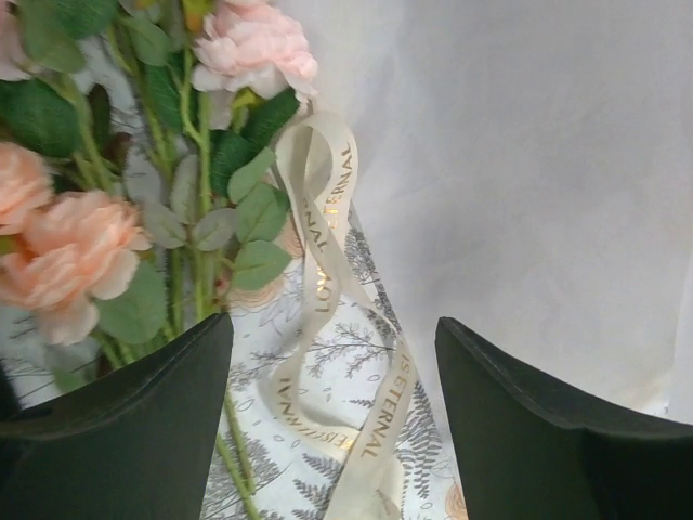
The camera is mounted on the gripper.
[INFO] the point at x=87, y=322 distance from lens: 21.3 cm.
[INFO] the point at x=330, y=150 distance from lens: 26.5 cm.
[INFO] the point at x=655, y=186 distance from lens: 40.0 cm.
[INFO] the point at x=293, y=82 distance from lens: 24.3 cm.
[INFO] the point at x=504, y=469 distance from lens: 8.9 cm.
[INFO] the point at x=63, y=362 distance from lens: 25.4 cm.
